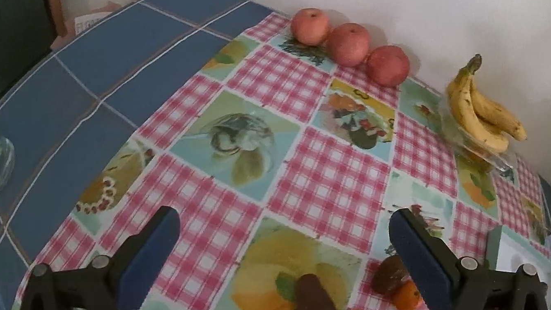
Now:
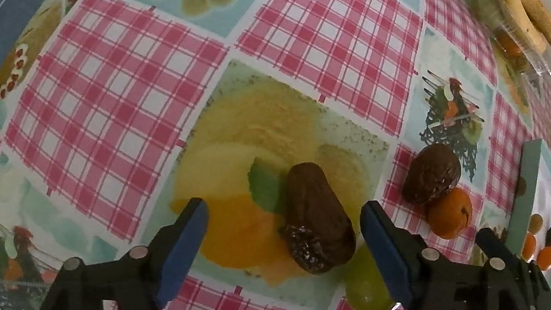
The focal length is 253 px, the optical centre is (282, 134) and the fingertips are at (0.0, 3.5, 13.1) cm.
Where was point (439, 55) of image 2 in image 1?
[403, 190]
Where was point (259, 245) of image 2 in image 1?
out of view
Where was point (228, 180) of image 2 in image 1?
[264, 283]
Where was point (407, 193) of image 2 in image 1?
[374, 287]
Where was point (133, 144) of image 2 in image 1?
[207, 262]
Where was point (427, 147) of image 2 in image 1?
[388, 258]
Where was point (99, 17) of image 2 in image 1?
[174, 176]
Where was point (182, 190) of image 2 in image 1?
[237, 288]
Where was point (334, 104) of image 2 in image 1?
[325, 239]
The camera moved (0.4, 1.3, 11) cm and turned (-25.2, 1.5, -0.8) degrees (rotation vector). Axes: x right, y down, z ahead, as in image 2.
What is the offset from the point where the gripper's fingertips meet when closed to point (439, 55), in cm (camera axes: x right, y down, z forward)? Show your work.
Same point in image 1: (403, 190)
Lens distortion: too large to triangulate
Estimated depth ~ 18.5 cm
Right of the camera ~ 14.0 cm
Down from the camera ~ -7.0 cm
From the fingertips = (right, down, depth) - fingertips = (14.0, -7.0, 18.5) - (0.0, 3.5, 13.1) = (14.0, -10.5, 5.4) cm
If I closed now, would that point be between the fingertips? no
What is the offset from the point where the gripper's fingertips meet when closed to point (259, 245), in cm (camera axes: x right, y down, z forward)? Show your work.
Same point in image 1: out of view, so can't triangulate
Estimated depth ~ 12.1 cm
Right of the camera ~ -1.2 cm
Down from the camera ~ 5.8 cm
From the fingertips = (right, down, depth) - fingertips = (-1.2, 5.8, 12.1) - (0.0, 3.5, 13.1) = (-1.2, 2.3, -1.0) cm
If I closed now, would that point be between the fingertips? no
